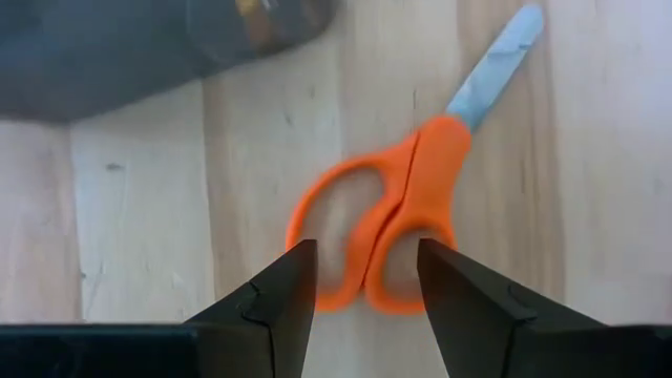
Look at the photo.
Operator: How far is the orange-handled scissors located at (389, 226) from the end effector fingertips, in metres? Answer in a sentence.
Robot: The gap from the gripper tips to the orange-handled scissors located at (389, 226) is around 0.010m.
